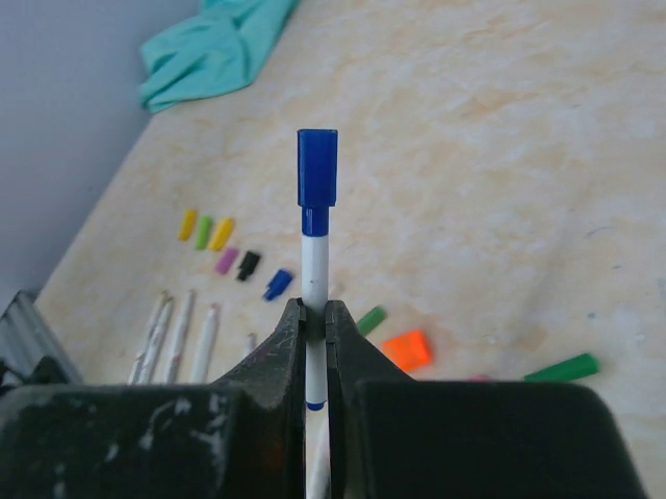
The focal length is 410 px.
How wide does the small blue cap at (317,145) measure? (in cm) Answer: 1.1 centimetres
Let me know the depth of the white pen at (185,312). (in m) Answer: 0.443 metres
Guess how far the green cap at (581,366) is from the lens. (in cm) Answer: 23.7 centimetres
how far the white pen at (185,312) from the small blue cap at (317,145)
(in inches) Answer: 14.7 inches
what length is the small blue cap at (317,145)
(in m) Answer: 0.033 metres
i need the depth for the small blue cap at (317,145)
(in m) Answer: 0.119 metres
